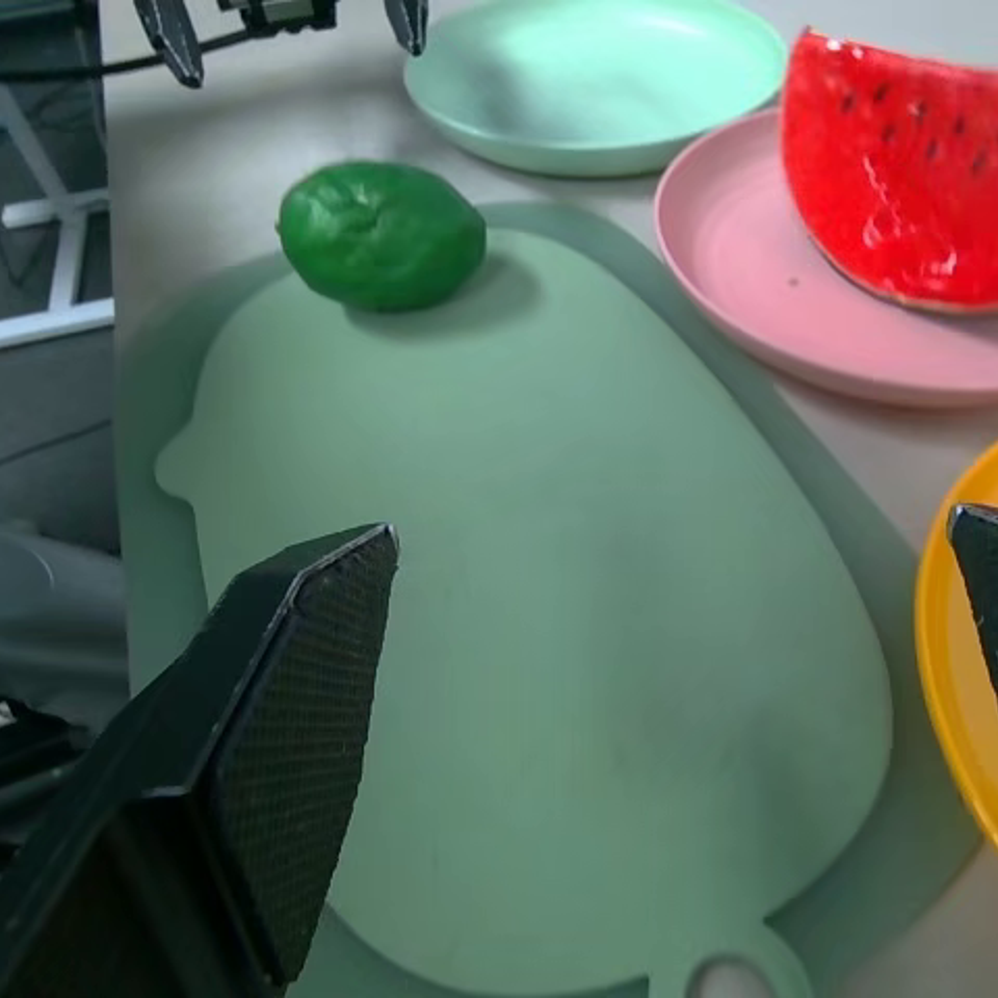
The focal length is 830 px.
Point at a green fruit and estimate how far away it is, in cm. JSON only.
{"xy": [379, 238], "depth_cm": 27.7}
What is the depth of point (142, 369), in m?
0.298
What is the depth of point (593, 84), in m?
0.432
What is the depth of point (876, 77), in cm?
28.5
